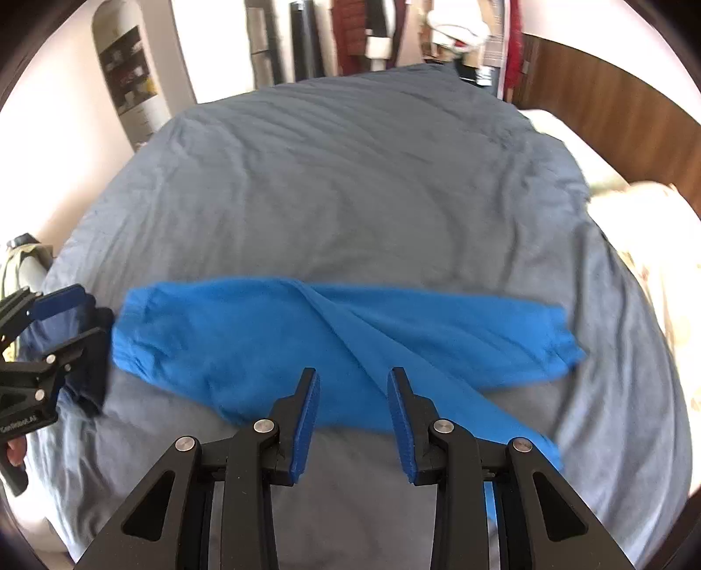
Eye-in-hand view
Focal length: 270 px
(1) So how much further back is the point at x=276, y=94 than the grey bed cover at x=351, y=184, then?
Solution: 398 millimeters
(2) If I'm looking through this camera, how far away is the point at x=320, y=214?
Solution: 418 millimeters
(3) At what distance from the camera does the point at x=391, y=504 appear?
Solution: 203 millimeters
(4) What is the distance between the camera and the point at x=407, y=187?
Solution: 446 millimeters
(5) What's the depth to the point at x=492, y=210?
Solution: 394 millimeters
